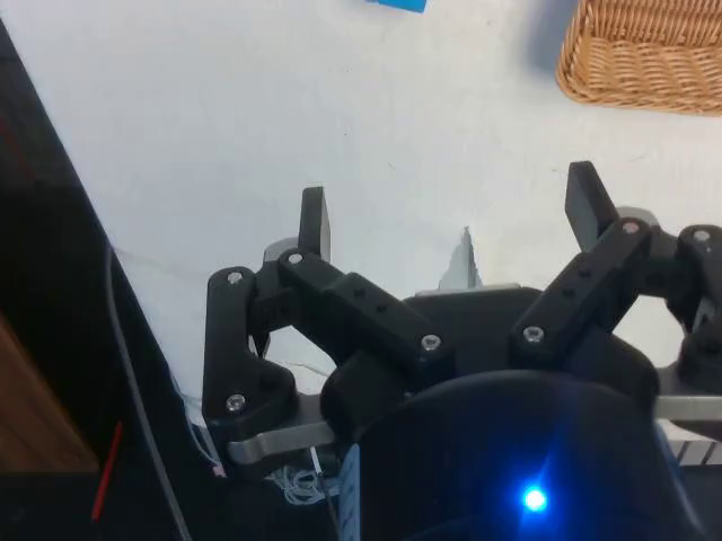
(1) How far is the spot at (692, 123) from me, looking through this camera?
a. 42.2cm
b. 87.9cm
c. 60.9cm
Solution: c
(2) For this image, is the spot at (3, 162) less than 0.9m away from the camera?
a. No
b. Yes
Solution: a
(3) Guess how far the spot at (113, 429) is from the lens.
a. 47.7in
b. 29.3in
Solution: a
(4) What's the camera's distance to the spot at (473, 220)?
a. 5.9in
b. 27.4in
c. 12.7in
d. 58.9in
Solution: b
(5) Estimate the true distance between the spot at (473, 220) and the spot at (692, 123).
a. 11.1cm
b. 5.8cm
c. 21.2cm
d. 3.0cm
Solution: c
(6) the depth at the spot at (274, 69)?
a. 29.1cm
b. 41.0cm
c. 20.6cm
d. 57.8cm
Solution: d
